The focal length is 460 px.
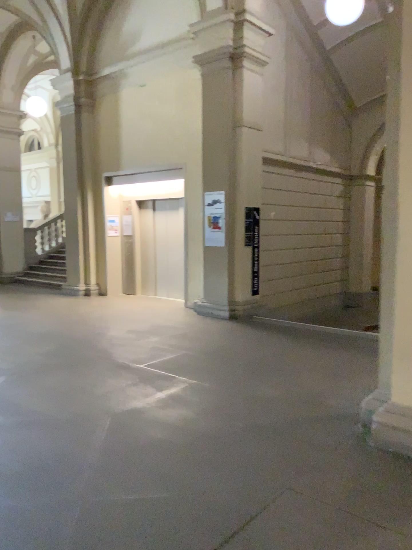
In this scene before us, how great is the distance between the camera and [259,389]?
414cm

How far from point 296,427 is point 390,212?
5.44ft

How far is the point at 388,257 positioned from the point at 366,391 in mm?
1522

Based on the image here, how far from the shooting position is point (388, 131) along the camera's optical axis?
3172 mm

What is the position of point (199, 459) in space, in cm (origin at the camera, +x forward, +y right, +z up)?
(288, -5, -117)

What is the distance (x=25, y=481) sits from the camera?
8.67 ft

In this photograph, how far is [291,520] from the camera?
2287mm

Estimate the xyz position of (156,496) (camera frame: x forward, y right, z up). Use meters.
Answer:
(2.50, -0.27, -1.22)

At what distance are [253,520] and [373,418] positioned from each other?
1.23 meters

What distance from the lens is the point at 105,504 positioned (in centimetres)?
242

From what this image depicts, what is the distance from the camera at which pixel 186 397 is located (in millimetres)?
3936

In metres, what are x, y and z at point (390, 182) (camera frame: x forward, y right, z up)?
(3.11, 1.25, 0.62)

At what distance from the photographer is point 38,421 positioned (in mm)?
3477

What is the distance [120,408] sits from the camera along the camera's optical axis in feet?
12.2

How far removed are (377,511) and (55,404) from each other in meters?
2.60

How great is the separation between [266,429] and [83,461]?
1.28m

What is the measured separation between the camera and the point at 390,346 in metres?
3.17
